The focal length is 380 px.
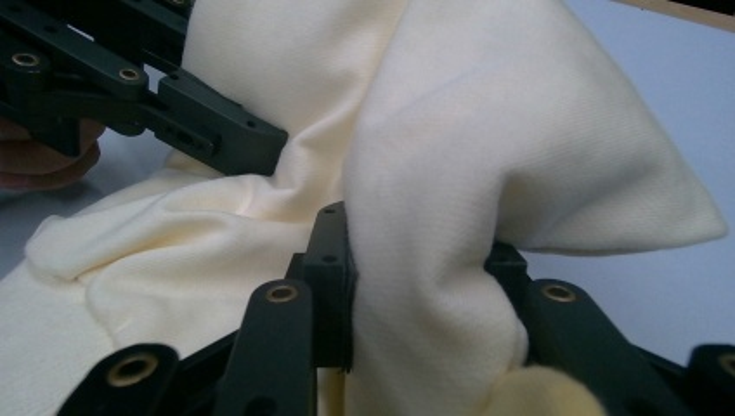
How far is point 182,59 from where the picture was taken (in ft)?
0.424

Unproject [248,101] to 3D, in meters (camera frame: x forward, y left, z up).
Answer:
(0.120, 0.038, 0.034)

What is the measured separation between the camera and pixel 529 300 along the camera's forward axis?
0.072 meters

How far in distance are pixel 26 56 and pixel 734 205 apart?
0.937 feet

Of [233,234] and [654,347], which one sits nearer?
[233,234]

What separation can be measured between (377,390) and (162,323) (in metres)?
0.070

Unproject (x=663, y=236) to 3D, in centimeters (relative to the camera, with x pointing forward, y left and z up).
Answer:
(7.3, -5.8, -0.6)

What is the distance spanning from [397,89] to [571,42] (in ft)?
0.129

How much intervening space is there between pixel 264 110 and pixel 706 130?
257mm

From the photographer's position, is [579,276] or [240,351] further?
[579,276]

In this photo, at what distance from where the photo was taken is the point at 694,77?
259 millimetres

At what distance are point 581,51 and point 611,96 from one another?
13 millimetres

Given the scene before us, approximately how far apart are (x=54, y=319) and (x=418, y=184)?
0.131 m

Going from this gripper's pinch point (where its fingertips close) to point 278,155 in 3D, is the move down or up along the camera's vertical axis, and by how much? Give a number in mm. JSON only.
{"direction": "up", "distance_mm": 22}

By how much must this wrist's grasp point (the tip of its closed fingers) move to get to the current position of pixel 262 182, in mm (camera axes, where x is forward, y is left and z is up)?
(0, 40, 14)

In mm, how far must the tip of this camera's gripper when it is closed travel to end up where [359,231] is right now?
34

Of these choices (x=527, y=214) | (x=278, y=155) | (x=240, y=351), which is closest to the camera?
(x=240, y=351)

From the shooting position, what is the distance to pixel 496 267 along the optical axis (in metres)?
0.076

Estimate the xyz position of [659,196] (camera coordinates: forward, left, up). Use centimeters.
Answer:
(7.3, -5.7, 0.2)

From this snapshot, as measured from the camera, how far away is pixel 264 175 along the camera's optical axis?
11.5cm

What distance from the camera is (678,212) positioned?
0.073 metres

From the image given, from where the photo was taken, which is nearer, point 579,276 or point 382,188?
point 382,188

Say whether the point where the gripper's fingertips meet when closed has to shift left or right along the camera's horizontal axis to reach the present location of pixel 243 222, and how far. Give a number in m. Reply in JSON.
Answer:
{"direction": "left", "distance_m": 0.045}

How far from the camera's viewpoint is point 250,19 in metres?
0.123

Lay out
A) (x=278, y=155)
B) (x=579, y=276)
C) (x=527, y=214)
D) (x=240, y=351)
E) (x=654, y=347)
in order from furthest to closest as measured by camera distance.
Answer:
(x=579, y=276) > (x=654, y=347) > (x=278, y=155) > (x=527, y=214) > (x=240, y=351)

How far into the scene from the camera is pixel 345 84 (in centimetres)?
10.4

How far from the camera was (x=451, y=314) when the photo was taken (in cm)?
6.6
